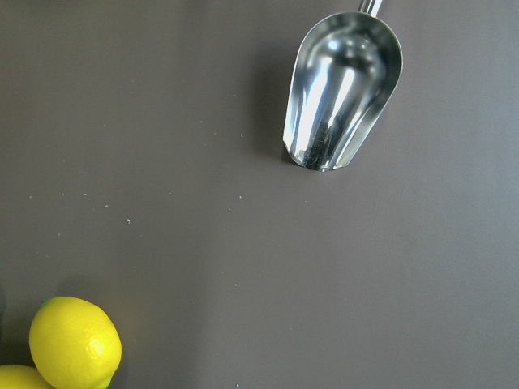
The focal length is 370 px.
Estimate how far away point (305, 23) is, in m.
0.393
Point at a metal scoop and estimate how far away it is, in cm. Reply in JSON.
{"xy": [349, 62], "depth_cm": 36.9}
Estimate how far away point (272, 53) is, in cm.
39.0
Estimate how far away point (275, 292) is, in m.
0.368
